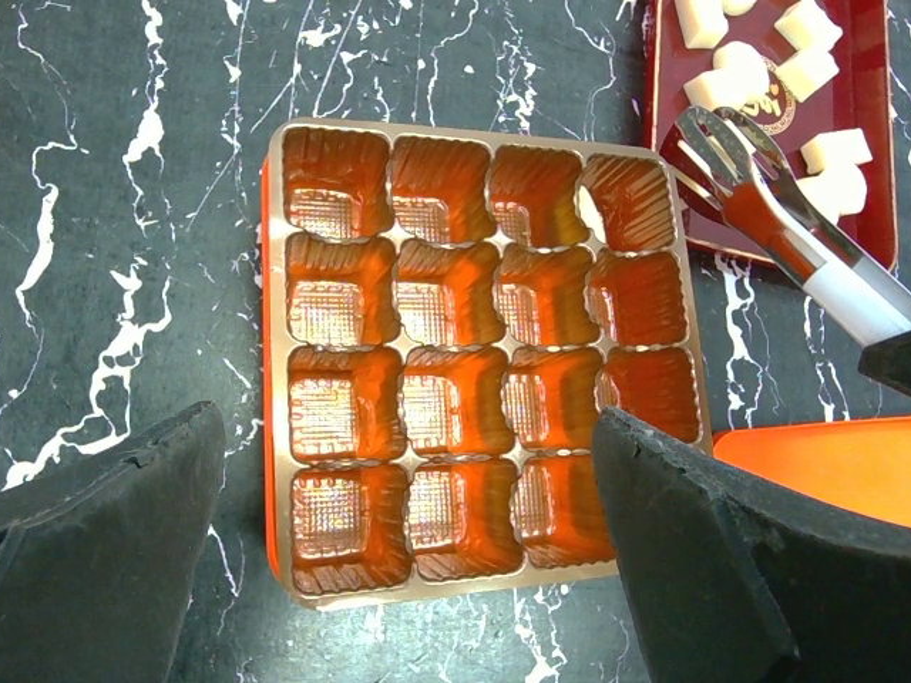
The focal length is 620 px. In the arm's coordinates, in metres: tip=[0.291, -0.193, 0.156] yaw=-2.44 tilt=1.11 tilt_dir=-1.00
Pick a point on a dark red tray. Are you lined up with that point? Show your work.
Dark red tray: pixel (847, 106)
Spot straight below the gripper: (335, 448)
Gap right in the image ≈ 0.324 m
Gap up in the image ≈ 0.226 m
Image right, in the arm's axes = (cos(yaw), sin(yaw)) = (cos(-2.44), sin(-2.44)) = (-0.764, -0.645)
Image up, in the arm's axes = (-sin(yaw), cos(yaw)) = (0.645, -0.764)
Move = gap right × image right + gap up × image up = 0.324 × (-0.764, -0.645) + 0.226 × (0.645, -0.764) = (-0.102, -0.382) m
Goal = tip + move = (0.291, -0.193) + (-0.102, -0.382) = (0.189, -0.575) m
Length of the move = √((-0.102)² + (-0.382)²) = 0.395 m
Lined up (within 0.02 m)? 0.395 ≥ 0.02, so no
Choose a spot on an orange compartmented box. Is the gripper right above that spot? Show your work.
Orange compartmented box: pixel (478, 313)
Spot straight below the gripper: (335, 448)
Gap right in the image ≈ 0.059 m
Gap up in the image ≈ 0.060 m
Image right, in the arm's axes = (cos(yaw), sin(yaw)) = (cos(-2.44), sin(-2.44)) = (-0.764, -0.645)
Image up, in the arm's axes = (-sin(yaw), cos(yaw)) = (0.645, -0.764)
Move = gap right × image right + gap up × image up = 0.059 × (-0.764, -0.645) + 0.060 × (0.645, -0.764) = (-0.006, -0.084) m
Goal = tip + move = (0.291, -0.193) + (-0.006, -0.084) = (0.285, -0.277) m
Length of the move = √((-0.006)² + (-0.084)²) = 0.084 m
Lined up (within 0.02 m)? 0.084 ≥ 0.02, so no
